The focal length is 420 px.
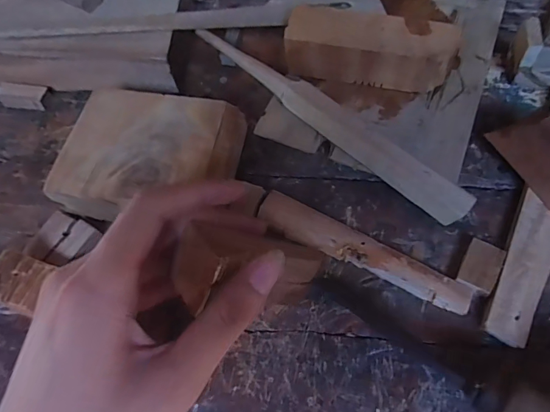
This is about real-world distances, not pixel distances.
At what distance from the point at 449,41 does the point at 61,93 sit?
11.84 inches

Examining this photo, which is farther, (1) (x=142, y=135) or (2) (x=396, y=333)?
(1) (x=142, y=135)

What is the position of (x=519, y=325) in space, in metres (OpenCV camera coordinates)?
(0.145, 0.071, 0.239)

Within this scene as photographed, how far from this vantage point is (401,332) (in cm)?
25.1

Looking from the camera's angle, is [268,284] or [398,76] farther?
[398,76]

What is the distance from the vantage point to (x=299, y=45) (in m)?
0.305

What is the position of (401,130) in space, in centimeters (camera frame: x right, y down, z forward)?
(9.2, -5.5, 30.0)

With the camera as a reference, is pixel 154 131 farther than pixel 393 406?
Yes

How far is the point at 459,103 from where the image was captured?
0.316 meters

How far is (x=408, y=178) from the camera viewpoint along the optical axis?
0.275 m

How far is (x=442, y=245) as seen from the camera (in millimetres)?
276

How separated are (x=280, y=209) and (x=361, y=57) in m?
0.126

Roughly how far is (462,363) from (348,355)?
6.6 centimetres

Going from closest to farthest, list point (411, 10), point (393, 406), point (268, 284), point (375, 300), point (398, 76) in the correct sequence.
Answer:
point (268, 284)
point (393, 406)
point (375, 300)
point (398, 76)
point (411, 10)

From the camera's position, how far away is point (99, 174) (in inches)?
10.63

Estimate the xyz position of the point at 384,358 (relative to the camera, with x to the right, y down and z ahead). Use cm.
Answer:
(6.5, 9.0, 24.5)

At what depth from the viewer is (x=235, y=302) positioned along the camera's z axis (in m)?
0.180

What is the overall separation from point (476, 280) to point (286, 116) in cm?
17.5

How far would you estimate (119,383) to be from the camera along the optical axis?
0.550 feet

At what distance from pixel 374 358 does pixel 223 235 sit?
0.115 metres

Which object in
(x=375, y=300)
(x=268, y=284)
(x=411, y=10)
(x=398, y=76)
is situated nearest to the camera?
(x=268, y=284)

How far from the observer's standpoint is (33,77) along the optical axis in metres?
0.346
